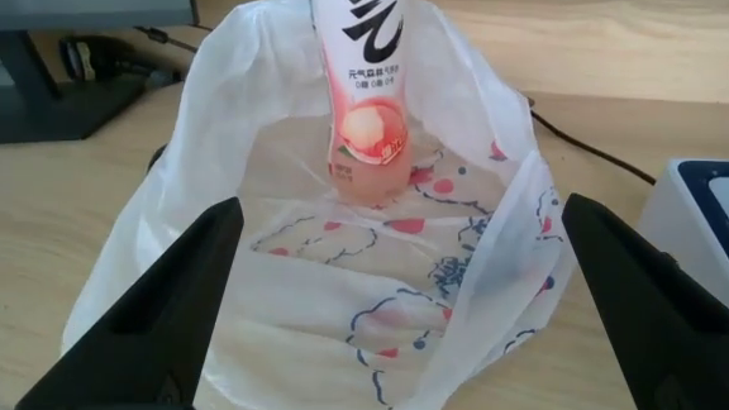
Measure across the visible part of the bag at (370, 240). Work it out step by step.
Actual span ~ 24.1 cm
Edge pixels: (170, 143), (545, 325)
Span in the image = sqrt((545 - 170)**2 + (325 - 143)**2) = 417 px
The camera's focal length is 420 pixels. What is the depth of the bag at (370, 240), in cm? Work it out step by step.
Distance = focal length * actual span / span in the image = 420 * 24.1 / 417 = 24.3 cm
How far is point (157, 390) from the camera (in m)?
0.074
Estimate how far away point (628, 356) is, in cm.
9.1
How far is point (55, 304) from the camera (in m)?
0.269
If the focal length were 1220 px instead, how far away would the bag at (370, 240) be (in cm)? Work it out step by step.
Distance = focal length * actual span / span in the image = 1220 * 24.1 / 417 = 70.5 cm
